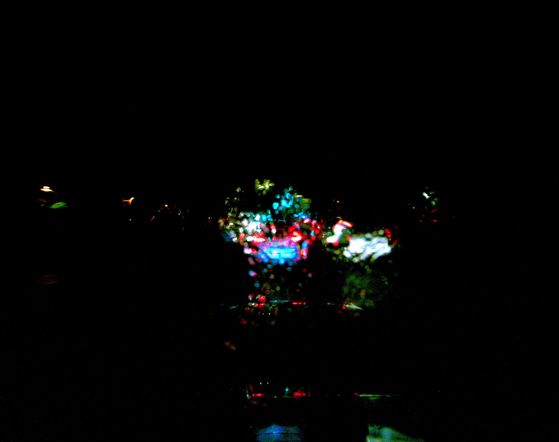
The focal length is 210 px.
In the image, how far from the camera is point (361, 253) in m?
6.90

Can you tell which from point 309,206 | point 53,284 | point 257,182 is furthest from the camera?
point 309,206

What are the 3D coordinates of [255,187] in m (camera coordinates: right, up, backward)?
(-2.34, 2.66, -17.25)

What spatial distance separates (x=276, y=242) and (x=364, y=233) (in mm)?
2975

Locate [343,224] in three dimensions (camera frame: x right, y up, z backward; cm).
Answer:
(201, -16, -702)

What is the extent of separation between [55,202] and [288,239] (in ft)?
38.6

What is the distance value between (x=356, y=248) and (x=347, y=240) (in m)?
0.41

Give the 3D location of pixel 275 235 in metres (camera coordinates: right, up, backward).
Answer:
(-0.24, -0.46, -6.26)

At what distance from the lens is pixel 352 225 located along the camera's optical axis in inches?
273

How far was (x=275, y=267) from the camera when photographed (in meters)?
6.14

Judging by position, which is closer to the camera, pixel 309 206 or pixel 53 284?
pixel 53 284

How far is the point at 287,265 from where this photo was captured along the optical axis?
6.12 m

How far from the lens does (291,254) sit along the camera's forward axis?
20.3 ft

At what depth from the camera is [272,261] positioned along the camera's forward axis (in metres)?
6.17

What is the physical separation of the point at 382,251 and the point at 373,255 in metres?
0.39

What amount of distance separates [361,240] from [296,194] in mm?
36972

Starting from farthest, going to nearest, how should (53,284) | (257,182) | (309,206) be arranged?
1. (309,206)
2. (257,182)
3. (53,284)

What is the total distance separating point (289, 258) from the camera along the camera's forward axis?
6.17 metres

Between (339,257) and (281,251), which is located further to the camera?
(339,257)

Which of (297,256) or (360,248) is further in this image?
(360,248)

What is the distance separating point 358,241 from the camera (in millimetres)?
6912

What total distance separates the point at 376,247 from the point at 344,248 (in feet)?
3.43

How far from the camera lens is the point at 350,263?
22.9 ft
